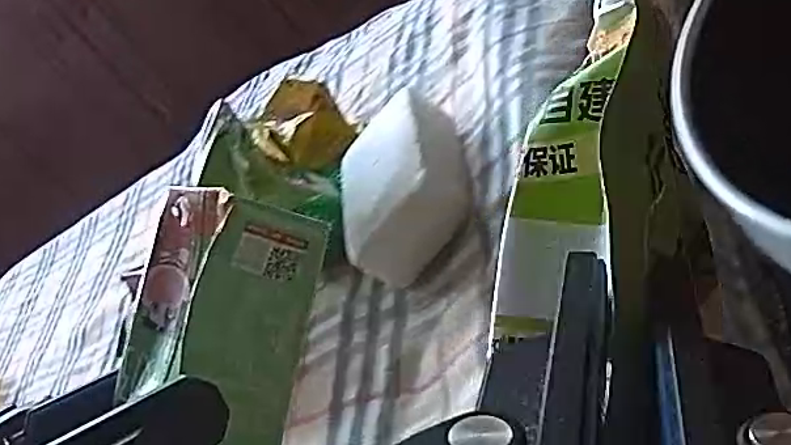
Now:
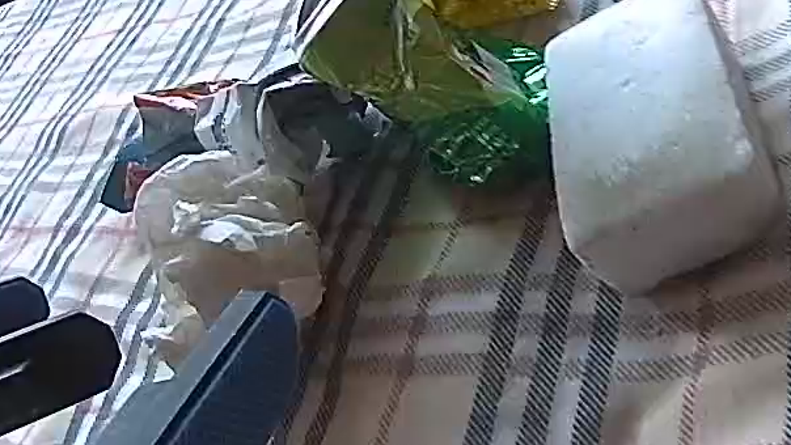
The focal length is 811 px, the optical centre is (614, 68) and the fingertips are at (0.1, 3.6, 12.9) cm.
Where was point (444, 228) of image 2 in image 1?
[318, 290]
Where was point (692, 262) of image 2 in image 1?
[428, 254]
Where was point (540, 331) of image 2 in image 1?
[365, 326]
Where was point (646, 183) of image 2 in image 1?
[379, 213]
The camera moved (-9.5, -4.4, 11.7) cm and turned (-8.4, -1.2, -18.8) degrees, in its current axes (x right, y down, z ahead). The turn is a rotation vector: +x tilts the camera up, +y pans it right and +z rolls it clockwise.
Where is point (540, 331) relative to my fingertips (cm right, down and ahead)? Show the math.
Match in image 1: (365, 326)
Lens distortion: large, but it mostly cancels out here
With the camera's turn undone = (365, 326) rotated by (8.4, 1.2, 18.8) degrees = (341, 114)
Parallax in y = 114 − 331 = -217 px
Pixels from centre = 114 − 68 = 46 px
Depth = (focal length × move down − pixels from centre × move ahead) ÷ parallax = (811 × (-4.4) − 46 × 11.7) ÷ (-217) = (-3568.4 − 538.2) ÷ (-217) = -4106.6 ÷ (-217) = 18.9 cm
Right of the camera ≈ -1.8 cm
Down from the camera ≈ 6.4 cm
From the fingertips = (right, down, depth) − fingertips = (-1.8, 6.4, 18.9) − (0.1, 3.6, 12.9) = (-1.9, 2.8, 6.0) cm
Between the fingers? no
